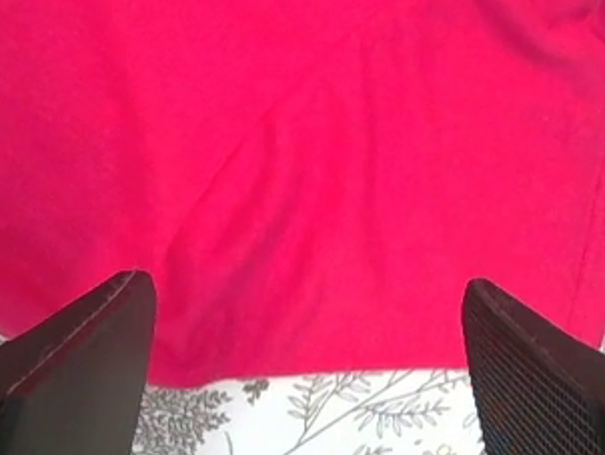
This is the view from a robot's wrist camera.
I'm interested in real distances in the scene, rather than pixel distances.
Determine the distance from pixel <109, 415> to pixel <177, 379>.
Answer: The 3D distance between pixel <109, 415> and pixel <177, 379> comes to 13.9 cm.
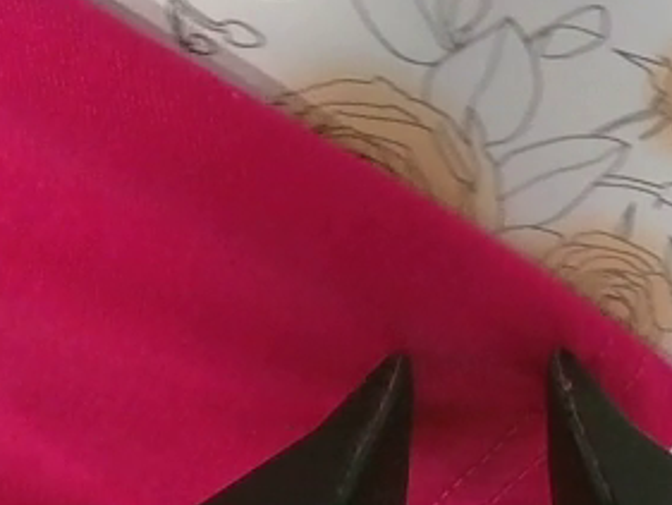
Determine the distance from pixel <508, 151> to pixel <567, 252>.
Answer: The 3D distance between pixel <508, 151> and pixel <567, 252> comes to 1.9 cm.
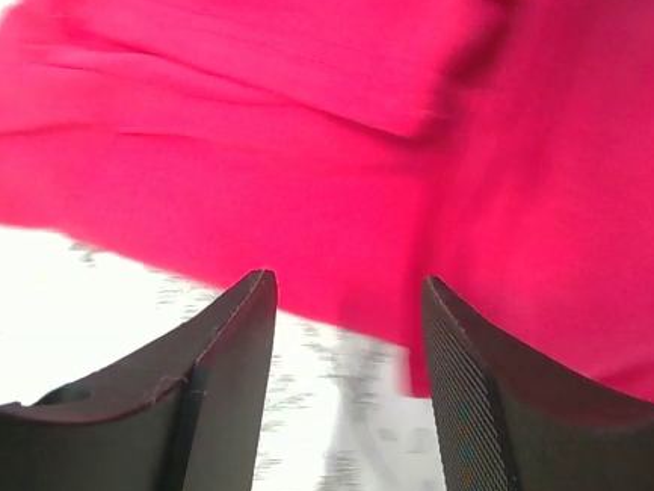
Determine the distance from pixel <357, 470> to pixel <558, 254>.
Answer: The 3D distance between pixel <357, 470> and pixel <558, 254> comes to 10.4 cm.
